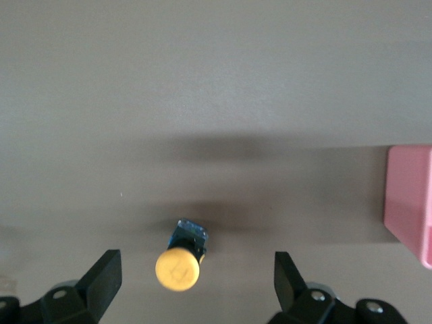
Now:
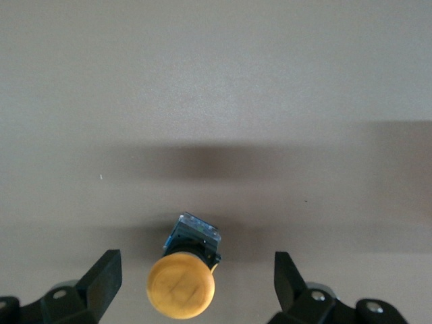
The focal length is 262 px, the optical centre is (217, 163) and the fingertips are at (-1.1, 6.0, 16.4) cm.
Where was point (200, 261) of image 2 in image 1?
[191, 254]
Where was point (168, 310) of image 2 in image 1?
[170, 285]
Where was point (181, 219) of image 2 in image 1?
[179, 224]
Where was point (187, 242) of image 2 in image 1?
[182, 240]
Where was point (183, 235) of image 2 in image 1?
[180, 236]
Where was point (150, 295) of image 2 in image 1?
[157, 276]
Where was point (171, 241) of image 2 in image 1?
[171, 240]
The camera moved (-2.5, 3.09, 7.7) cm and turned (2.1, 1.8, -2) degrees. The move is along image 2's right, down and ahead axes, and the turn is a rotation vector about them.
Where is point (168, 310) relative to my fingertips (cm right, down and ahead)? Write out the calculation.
Same point in image 1: (170, 285)
Lens distortion: small
With the camera's turn undone = (170, 285) rotated by (-2.1, -1.8, 2) degrees = (156, 296)
Parallax in y = 296 - 310 = -14 px
Pixels from centre = 296 - 163 = 133 px
Depth = (focal length × move down - pixels from centre × move ahead) / parallax = (262 × 3.09 - 133 × 7.7) / (-14) = (809.58 - 1024.1) / (-14) = -214.52 / (-14) = 15.3 cm
Right of the camera ≈ -3.0 cm
Down from the camera ≈ 8.8 cm
Offset = (right, down, depth) - fingertips = (-3.0, 8.8, 15.3) - (-1.1, 6.0, 16.4) = (-1.9, 2.8, -1.1) cm
Is that point where the fingertips would close? no
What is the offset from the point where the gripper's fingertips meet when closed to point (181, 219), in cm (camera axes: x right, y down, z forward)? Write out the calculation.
Same point in image 1: (179, 224)
Lens distortion: small
With the camera's turn undone = (179, 224) rotated by (-2.1, -1.8, 2) degrees = (168, 233)
Parallax in y = 233 - 219 = 14 px
Pixels from centre = 233 - 163 = 70 px
Depth = (focal length × move down - pixels from centre × move ahead) / parallax = (262 × 3.09 - 70 × 7.7) / 14 = (809.58 - 539) / 14 = 270.58 / 14 = 19.3 cm
Right of the camera = (x - centre x) × depth / focal length = (181 - 217) × 19.3 / 262 = -2.7 cm
Down from the camera = (y - centre y) × depth / focal length = (219 - 163) × 19.3 / 262 = 4.1 cm
Offset = (right, down, depth) - fingertips = (-2.7, 4.1, 19.3) - (-1.1, 6.0, 16.4) = (-1.6, -1.9, 2.9) cm
Is that point where the fingertips would close? no
